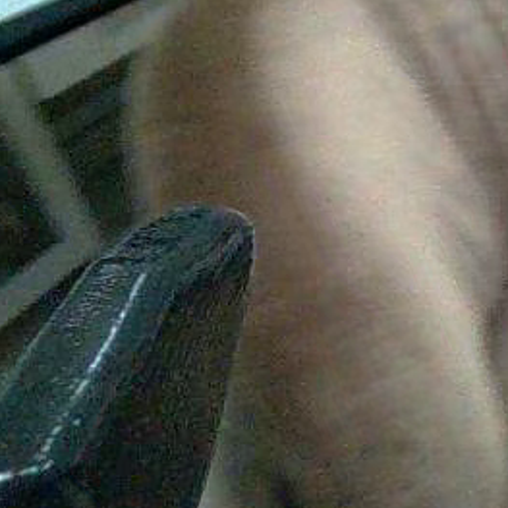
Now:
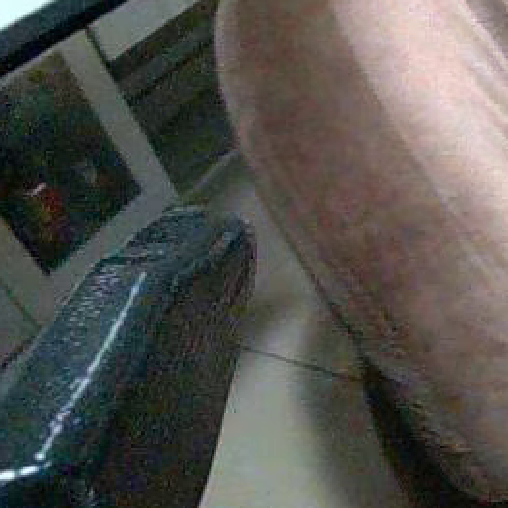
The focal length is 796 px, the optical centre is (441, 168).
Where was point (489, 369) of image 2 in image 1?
[398, 462]
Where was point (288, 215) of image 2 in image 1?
hidden
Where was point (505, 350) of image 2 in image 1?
[416, 441]
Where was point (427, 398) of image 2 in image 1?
[329, 492]
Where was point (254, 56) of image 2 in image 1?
[173, 111]
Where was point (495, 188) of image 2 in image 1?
[418, 265]
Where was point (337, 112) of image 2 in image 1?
[254, 176]
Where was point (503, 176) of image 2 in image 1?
[428, 252]
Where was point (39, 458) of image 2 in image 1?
on the gripper
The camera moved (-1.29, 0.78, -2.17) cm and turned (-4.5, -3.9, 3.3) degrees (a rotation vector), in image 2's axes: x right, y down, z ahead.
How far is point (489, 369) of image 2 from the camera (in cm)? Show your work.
Match in image 1: (398, 462)
Lens distortion: small
Without the rotation = (398, 462) rotated by (4.5, 3.9, -3.3) degrees = (467, 393)
Shift in y = 393 - 369 = 24 px
Pixels from centre = 393 - 168 = 225 px
Depth = (focal length · move down - pixels from centre · move ahead) / shift = (796 · 0.78 - 225 · (-2.17)) / 24 = (620.88 - (-488.25)) / 24 = 1109.13 / 24 = 46.2 cm
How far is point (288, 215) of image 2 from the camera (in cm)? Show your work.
Match in image 1: hidden, so can't triangulate
Depth ≈ 47.8 cm
